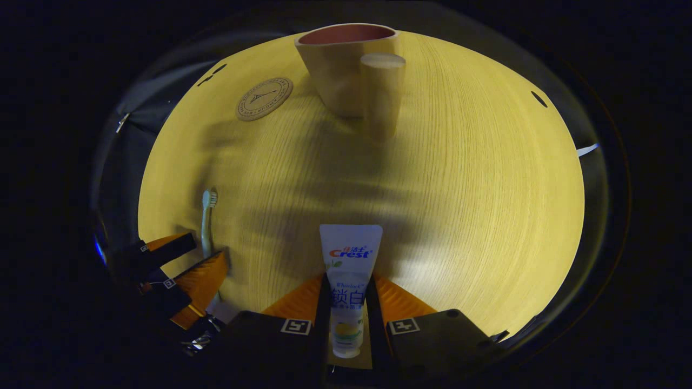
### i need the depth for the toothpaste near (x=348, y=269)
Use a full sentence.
The camera sees the toothpaste near (x=348, y=269) at a depth of 11.3 cm.

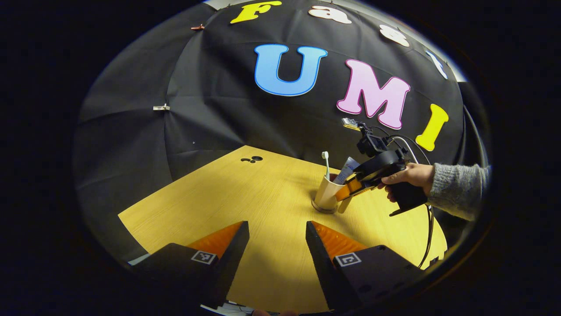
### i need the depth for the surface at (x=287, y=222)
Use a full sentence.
The camera sees the surface at (x=287, y=222) at a depth of 31.9 cm.

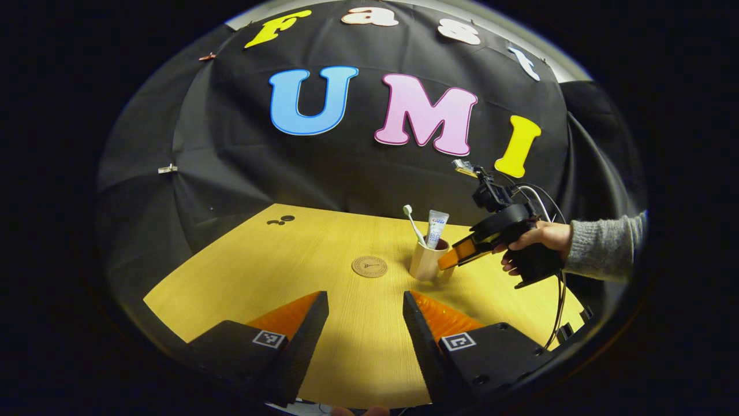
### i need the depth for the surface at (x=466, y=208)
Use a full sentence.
The camera sees the surface at (x=466, y=208) at a depth of 71.2 cm.

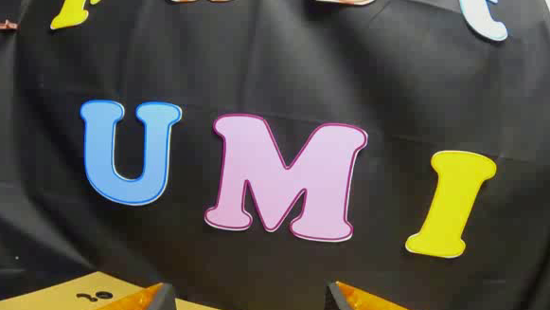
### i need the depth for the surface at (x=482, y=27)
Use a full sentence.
The camera sees the surface at (x=482, y=27) at a depth of 62.8 cm.

